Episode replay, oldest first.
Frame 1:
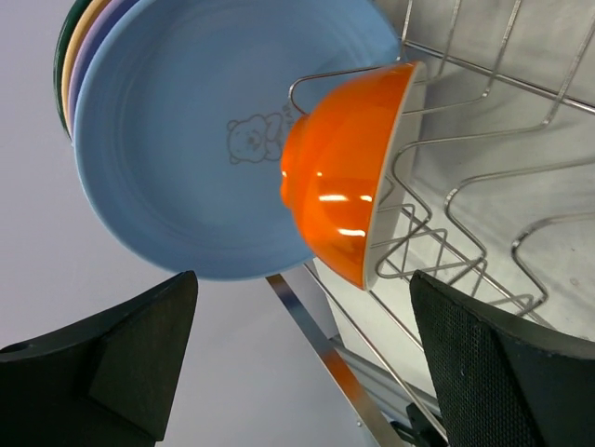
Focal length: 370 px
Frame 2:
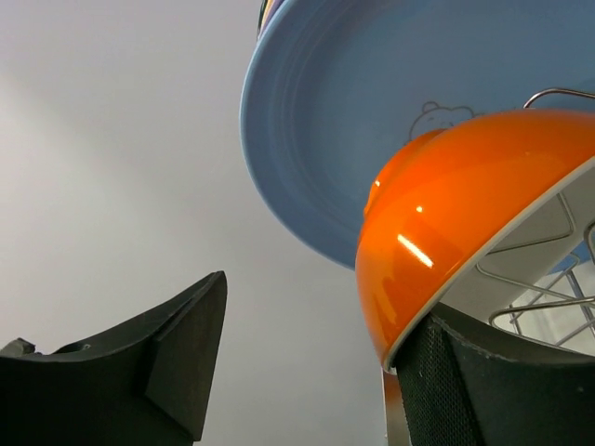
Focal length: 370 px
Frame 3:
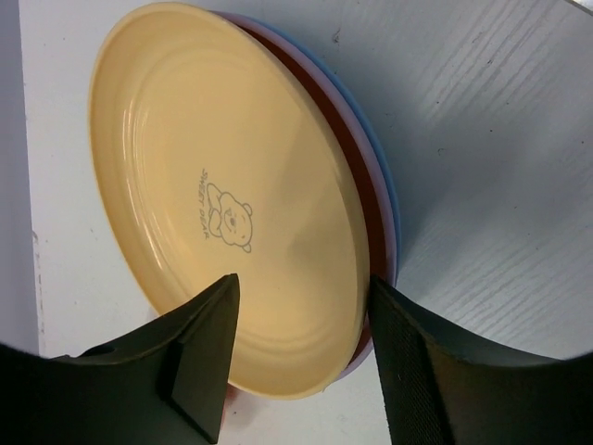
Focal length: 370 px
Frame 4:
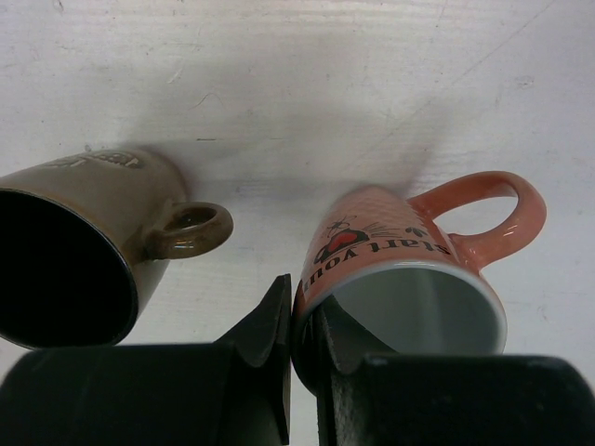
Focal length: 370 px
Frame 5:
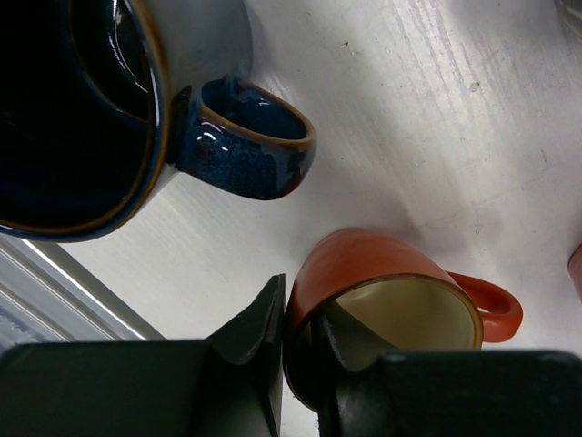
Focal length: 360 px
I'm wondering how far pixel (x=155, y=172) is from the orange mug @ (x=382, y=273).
approx. 6.8 centimetres
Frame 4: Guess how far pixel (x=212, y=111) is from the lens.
approx. 17.4 centimetres
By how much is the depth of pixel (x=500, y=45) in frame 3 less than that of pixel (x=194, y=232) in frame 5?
3.9 centimetres
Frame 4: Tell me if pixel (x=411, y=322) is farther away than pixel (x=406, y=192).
no
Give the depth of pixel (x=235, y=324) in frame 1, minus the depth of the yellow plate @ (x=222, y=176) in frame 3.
32.5 centimetres
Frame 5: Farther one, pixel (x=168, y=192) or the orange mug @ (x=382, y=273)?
pixel (x=168, y=192)
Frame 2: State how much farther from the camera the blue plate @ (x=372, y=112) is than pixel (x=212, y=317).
approx. 4.4 centimetres
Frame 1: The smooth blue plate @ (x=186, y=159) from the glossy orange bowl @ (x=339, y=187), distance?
approx. 11.0 centimetres
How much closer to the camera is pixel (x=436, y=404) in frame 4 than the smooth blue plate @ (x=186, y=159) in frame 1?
18.7 centimetres
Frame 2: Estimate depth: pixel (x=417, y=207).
approx. 10.2 centimetres
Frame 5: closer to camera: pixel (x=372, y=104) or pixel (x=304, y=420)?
pixel (x=372, y=104)
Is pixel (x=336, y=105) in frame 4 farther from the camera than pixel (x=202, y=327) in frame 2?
yes
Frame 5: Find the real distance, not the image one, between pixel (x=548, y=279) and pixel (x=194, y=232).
approx. 16.3 centimetres
